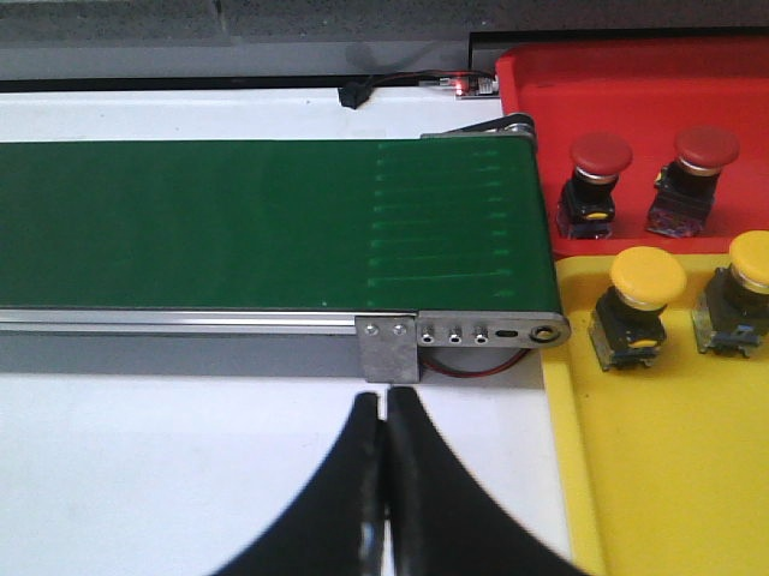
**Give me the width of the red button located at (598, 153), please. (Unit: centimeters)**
3.6 centimeters

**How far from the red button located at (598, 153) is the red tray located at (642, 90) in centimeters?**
21.2 centimeters

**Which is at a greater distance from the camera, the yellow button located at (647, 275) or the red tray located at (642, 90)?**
the red tray

